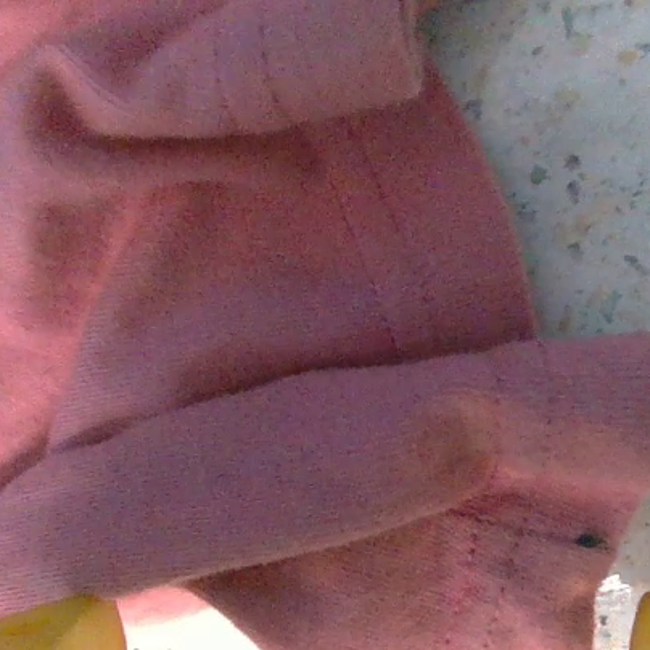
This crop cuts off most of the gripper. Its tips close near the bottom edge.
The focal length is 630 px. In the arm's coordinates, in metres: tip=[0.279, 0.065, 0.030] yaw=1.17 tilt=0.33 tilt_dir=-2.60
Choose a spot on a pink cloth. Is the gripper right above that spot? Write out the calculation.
Pink cloth: at (195, 329)
Spot straight below the gripper: (377, 626)
Offset right in the image: about -0.028 m
Offset up in the image: about 0.043 m
Image right, in the arm's axes = (cos(yaw), sin(yaw)) = (cos(1.17), sin(1.17)) = (0.390, 0.921)
Image up, in the arm's axes = (-sin(yaw), cos(yaw)) = (-0.921, 0.390)
Move = offset right * image right + offset up * image up = -0.028 * (0.390, 0.921) + 0.043 * (-0.921, 0.390) = (-0.051, -0.009) m
Goal = tip + move = (0.279, 0.065) + (-0.051, -0.009) = (0.228, 0.056) m
Length of the move = sqrt((-0.051)^2 + (-0.009)^2) = 0.052 m
Lined up (within 0.02 m)? 0.052 >= 0.02, so no
